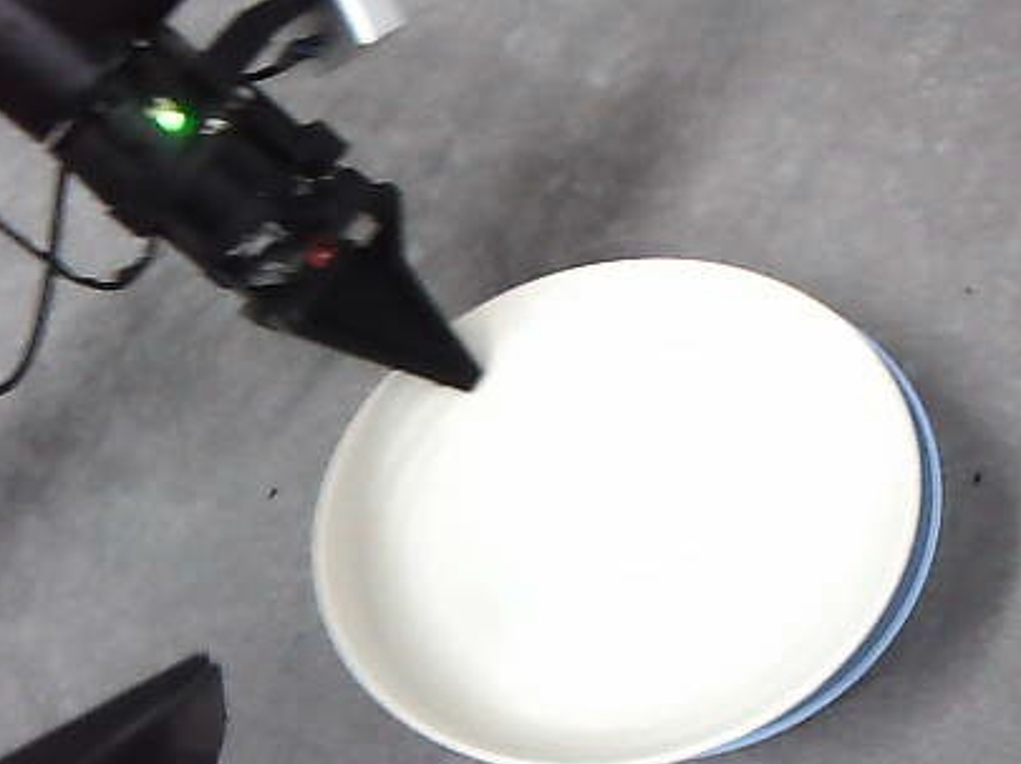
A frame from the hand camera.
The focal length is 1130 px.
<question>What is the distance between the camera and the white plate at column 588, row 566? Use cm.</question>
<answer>41.9 cm</answer>
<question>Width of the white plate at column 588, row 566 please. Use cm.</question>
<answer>20.9 cm</answer>
